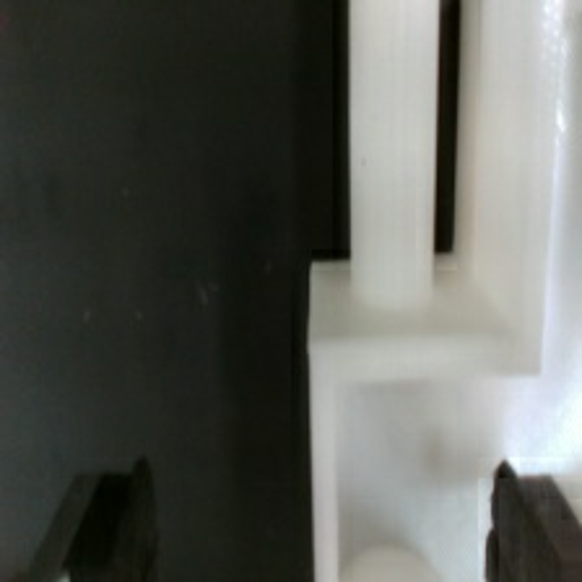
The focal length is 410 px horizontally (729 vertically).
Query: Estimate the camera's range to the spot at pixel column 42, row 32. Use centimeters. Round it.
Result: Depth: 9 cm.
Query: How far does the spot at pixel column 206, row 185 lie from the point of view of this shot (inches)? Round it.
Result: I'd estimate 4 in.
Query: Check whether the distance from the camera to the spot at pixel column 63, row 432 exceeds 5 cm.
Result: Yes.
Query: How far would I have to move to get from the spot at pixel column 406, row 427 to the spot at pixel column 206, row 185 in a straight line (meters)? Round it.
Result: 0.06 m or so.
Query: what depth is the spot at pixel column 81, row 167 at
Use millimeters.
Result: It's about 91 mm away.
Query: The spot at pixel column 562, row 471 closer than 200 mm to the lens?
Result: Yes.
